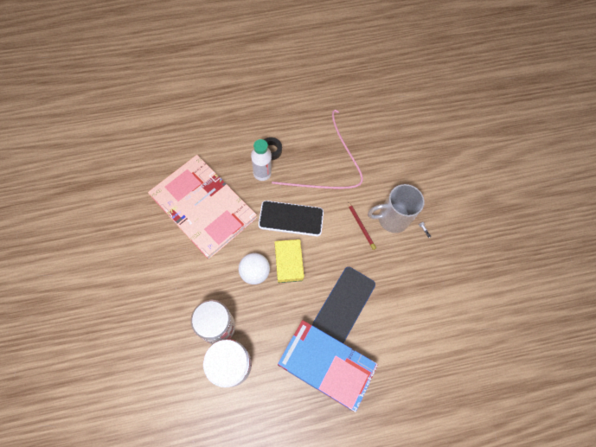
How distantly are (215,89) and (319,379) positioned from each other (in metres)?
0.751

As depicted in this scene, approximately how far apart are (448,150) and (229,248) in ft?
1.934

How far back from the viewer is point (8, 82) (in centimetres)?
109.5

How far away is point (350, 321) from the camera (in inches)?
36.02

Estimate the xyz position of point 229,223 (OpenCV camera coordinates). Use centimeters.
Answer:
(-15.3, 0.0, 96.6)

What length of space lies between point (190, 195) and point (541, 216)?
0.819m

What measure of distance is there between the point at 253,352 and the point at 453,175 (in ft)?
2.056

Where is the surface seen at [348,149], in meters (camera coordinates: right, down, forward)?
(0.123, -0.183, 1.066)

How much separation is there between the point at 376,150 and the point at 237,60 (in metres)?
0.445

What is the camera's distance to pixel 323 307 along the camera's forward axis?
922 mm

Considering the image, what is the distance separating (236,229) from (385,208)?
1.084 feet

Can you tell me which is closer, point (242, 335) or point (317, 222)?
point (242, 335)

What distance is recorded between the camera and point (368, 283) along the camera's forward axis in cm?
94.6

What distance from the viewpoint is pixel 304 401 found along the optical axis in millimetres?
863

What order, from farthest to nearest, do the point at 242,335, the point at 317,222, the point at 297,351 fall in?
the point at 317,222, the point at 242,335, the point at 297,351

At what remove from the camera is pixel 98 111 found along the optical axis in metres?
1.076

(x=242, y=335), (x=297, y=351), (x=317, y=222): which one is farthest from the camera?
(x=317, y=222)

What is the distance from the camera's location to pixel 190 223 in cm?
96.2

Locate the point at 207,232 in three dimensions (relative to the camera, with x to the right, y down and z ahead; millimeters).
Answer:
(-202, 19, 957)

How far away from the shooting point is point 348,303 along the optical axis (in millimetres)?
927

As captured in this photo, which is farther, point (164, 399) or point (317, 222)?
point (317, 222)

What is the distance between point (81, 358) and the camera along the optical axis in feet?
2.854
